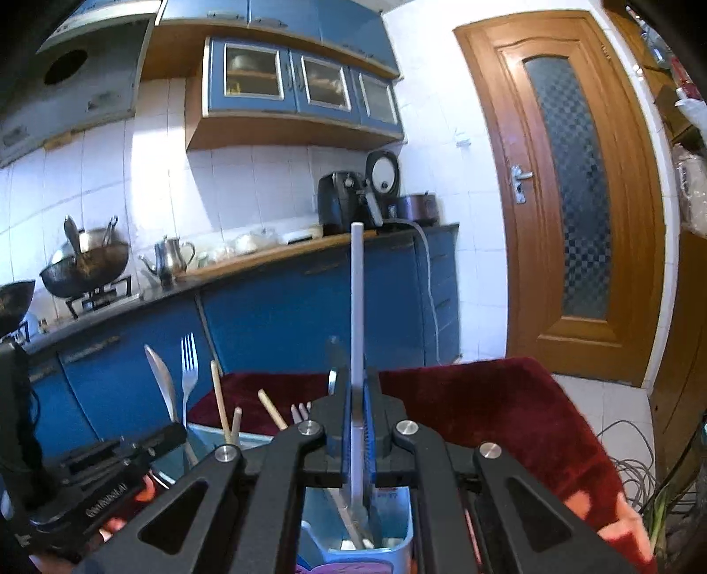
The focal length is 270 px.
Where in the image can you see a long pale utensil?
[357, 300]

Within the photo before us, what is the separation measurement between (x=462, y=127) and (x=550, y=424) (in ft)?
4.532

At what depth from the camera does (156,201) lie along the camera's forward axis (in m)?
0.787

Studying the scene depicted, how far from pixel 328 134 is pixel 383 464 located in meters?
1.360

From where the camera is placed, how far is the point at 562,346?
1.035 metres

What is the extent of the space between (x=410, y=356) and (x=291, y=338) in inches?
23.54

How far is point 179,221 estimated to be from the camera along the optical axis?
0.870 m

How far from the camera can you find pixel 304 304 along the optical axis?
0.736 m

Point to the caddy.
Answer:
[393,548]

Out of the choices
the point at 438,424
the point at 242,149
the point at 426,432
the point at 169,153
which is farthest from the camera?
the point at 242,149

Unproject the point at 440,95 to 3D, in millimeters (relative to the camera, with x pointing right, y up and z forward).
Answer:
(461, 1126, 1067)

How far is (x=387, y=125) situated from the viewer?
3.922 feet

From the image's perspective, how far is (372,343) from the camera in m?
0.950

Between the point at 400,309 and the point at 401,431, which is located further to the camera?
the point at 400,309

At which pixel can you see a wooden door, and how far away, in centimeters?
(570, 199), 83.9 centimeters

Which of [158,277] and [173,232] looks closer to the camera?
[158,277]

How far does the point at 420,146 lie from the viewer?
1.278 meters

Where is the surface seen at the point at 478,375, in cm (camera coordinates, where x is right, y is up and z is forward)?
(18.7, -10.4, 36.8)

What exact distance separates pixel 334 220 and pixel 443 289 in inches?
24.65

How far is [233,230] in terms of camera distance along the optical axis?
3.407ft
